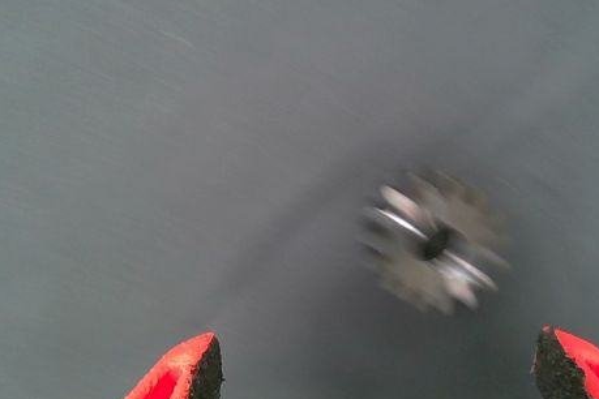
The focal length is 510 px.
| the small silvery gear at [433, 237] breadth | 5 cm |
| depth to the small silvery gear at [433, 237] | 18 cm |
